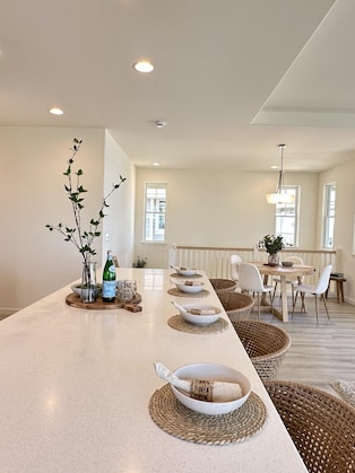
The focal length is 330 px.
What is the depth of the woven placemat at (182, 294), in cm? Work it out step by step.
Endpoints: (166, 291), (208, 294)
Real size ≈ 26.3 cm
Size in pixels = √((208 − 166)² + (294 − 291)²) = 42 px
Depth = focal length × real size / size in pixels = 330 × 26.3 / 42 = 206.6 cm
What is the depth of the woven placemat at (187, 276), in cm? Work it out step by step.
Endpoints: (169, 275), (202, 276)
Real size ≈ 26.4 cm
Size in pixels = √((202 − 169)² + (276 − 275)²) = 33 px
Depth = focal length × real size / size in pixels = 330 × 26.4 / 33 = 264.0 cm
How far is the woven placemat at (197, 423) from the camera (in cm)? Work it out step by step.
Endpoints: (149, 411), (265, 422)
Real size ≈ 27.7 cm
Size in pixels = √((265 − 149)² + (422 − 411)²) = 117 px
Depth = focal length × real size / size in pixels = 330 × 27.7 / 117 = 78.1 cm
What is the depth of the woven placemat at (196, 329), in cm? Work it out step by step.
Endpoints: (167, 322), (227, 327)
Real size ≈ 26.6 cm
Size in pixels = √((227 − 167)² + (327 − 322)²) = 60 px
Depth = focal length × real size / size in pixels = 330 × 26.6 / 60 = 146.3 cm
